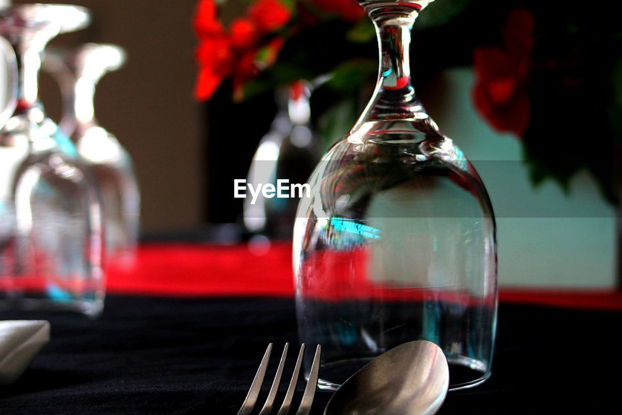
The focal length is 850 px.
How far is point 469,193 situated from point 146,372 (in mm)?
205

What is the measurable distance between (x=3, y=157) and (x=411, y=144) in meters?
0.40

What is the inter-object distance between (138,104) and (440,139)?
2.47 metres

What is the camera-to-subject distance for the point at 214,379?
0.45 metres

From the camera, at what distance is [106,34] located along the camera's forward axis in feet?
9.31

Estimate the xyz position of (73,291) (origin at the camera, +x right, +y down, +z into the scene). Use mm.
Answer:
(-206, 73, 749)

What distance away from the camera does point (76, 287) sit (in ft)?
2.45

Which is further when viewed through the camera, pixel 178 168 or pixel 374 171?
pixel 178 168

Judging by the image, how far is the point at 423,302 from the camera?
0.49m

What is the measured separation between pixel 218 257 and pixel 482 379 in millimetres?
657

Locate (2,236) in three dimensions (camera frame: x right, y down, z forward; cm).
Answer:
(-28, 3, 77)

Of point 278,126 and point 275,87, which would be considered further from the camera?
point 278,126

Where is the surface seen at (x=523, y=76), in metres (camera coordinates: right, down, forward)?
(0.18, -0.11, 0.72)

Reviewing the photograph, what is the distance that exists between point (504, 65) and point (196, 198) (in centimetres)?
216

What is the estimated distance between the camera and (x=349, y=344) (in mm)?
498

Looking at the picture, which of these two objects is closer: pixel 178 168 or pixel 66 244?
pixel 66 244

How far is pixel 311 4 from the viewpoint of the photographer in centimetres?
82

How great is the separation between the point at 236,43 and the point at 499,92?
0.85ft

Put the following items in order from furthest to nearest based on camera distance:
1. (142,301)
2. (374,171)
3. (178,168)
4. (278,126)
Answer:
(178,168), (278,126), (142,301), (374,171)

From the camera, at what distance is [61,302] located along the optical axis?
0.74 m

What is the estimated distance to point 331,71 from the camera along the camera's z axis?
2.72ft

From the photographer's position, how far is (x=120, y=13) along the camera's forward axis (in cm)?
281

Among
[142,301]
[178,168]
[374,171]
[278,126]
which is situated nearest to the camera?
[374,171]
